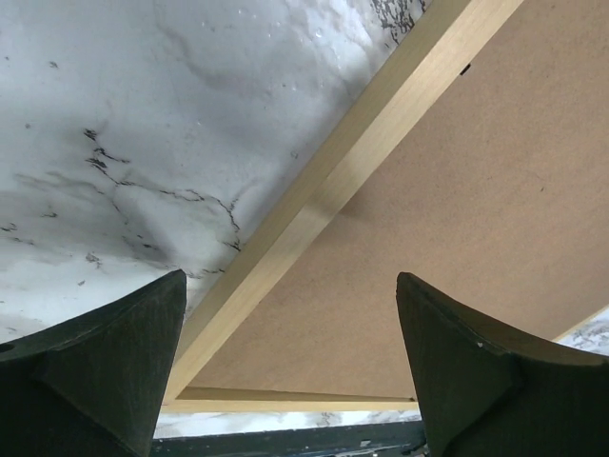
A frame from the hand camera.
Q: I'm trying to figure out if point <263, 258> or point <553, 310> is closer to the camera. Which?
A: Point <263, 258>
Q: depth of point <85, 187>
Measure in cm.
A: 12.2 cm
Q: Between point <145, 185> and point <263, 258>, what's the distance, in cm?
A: 5.2 cm
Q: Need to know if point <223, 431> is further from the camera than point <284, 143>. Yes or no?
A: Yes
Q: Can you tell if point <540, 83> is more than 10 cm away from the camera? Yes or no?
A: Yes
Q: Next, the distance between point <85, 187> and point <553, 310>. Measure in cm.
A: 34.0 cm
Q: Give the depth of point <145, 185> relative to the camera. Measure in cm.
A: 12.8 cm
